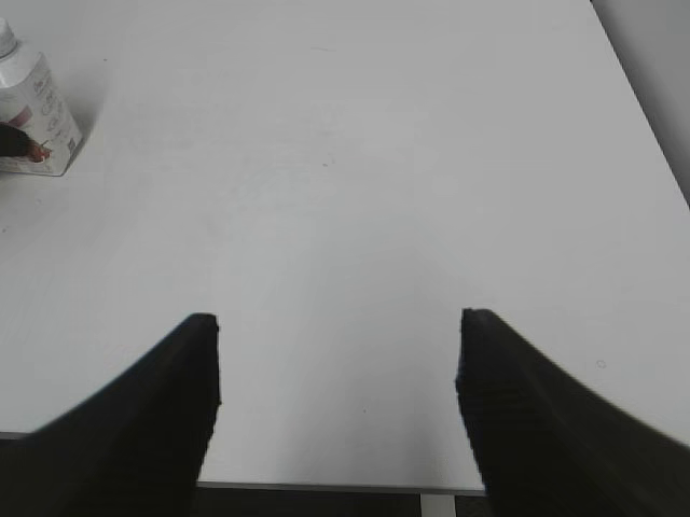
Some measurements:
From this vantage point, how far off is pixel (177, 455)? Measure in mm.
I'd say 93 mm.
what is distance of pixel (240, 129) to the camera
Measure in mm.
Somewhere near 497 mm.
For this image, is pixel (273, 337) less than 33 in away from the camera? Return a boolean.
True
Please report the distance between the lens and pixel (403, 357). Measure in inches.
It's roughly 14.3 in from the lens.
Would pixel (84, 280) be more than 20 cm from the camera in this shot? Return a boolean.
True
